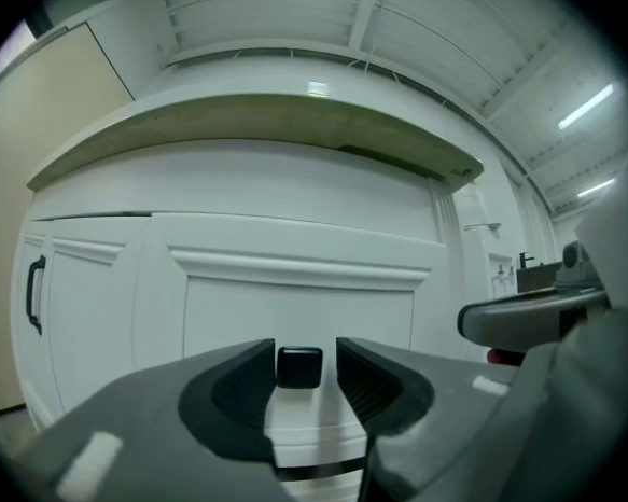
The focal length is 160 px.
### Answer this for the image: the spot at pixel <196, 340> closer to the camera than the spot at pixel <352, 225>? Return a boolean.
true

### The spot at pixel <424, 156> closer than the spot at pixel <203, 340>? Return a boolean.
false

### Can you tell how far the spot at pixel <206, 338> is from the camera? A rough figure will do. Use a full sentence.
The spot at pixel <206, 338> has a depth from the camera of 98 mm.

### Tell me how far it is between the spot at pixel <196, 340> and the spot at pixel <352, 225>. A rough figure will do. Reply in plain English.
Straight-line distance, the spot at pixel <196, 340> to the spot at pixel <352, 225>: 162 mm.

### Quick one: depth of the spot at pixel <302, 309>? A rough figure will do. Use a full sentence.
The spot at pixel <302, 309> has a depth from the camera of 116 mm.

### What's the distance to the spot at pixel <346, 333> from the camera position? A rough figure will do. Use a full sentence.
Along the camera's viewing axis, the spot at pixel <346, 333> is 117 mm out.

